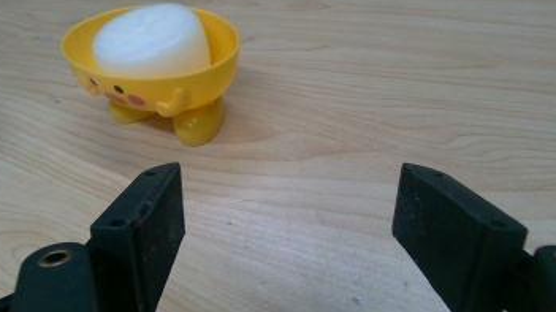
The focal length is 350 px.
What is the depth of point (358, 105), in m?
0.220
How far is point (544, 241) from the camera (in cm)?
15.0
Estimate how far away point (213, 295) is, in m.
0.156
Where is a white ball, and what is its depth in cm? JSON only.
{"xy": [151, 43], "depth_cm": 18.4}
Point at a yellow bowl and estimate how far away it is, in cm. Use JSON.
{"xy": [182, 97], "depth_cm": 18.1}
